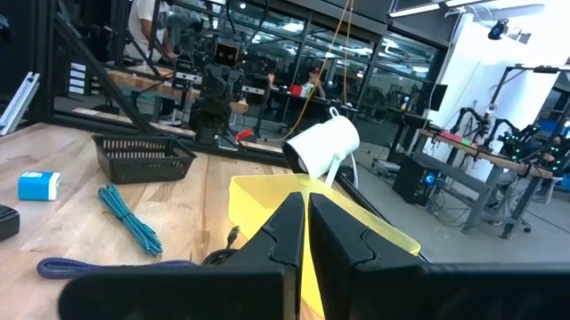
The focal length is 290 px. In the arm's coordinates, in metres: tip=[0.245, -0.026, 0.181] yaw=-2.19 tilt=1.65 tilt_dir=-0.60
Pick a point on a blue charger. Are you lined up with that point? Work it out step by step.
Blue charger: pixel (38, 182)
Going straight down, the gripper lands: below the picture
Offset right in the picture ≈ -0.304 m
Offset up in the picture ≈ 0.255 m
Picture right, in the arm's axes = (cos(yaw), sin(yaw)) = (cos(-2.19), sin(-2.19)) = (-0.580, -0.814)
Picture up, in the arm's axes = (-sin(yaw), cos(yaw)) = (0.814, -0.580)
Move = offset right × picture right + offset up × picture up = -0.304 × (-0.580, -0.814) + 0.255 × (0.814, -0.580) = (0.384, 0.100) m
Goal = tip + move = (0.245, -0.026) + (0.384, 0.100) = (0.629, 0.074) m
Distance to move = √(0.384² + 0.100²) = 0.397 m
Lined up (within 0.02 m)? 0.397 ≥ 0.02, so no
